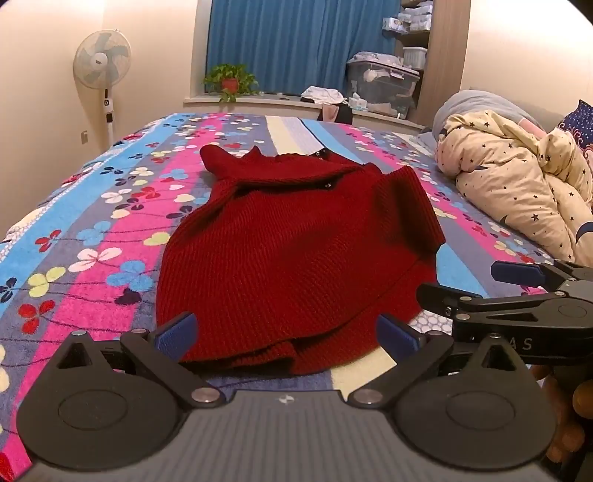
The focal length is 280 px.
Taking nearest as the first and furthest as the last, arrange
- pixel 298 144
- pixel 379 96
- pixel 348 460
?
pixel 348 460 → pixel 298 144 → pixel 379 96

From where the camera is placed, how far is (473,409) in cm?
4.7

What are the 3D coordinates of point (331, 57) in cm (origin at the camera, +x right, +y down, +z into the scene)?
(41.6, -182.9, 217.0)

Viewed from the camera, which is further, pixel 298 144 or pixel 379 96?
pixel 379 96

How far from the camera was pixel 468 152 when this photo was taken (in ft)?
2.411

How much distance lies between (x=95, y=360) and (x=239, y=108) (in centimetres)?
212.9

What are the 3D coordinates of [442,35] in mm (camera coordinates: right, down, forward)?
(1317, -1818, 1542)

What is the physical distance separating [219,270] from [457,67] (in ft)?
8.703

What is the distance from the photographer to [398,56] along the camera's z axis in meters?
2.170

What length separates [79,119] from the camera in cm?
139.7

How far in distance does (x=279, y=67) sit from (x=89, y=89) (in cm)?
171.1

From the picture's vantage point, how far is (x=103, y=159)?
0.677 m

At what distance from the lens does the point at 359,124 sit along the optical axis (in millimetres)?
2015

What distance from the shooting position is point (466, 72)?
1.697 meters

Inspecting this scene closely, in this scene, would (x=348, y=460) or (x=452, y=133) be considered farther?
(x=452, y=133)

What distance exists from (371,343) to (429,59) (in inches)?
99.15

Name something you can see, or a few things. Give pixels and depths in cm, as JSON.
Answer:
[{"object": "pedestal fan", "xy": [101, 63], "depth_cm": 118.5}, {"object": "cream star-patterned quilt", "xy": [519, 185], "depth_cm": 60.3}, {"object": "small dark red knitted sweater", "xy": [288, 252], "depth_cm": 35.0}, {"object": "flowered bedspread", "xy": [92, 230], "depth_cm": 39.2}, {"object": "potted plant", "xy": [229, 80], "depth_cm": 187.6}, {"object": "plastic storage box", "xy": [381, 85], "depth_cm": 190.3}]

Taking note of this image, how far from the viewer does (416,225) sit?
422mm
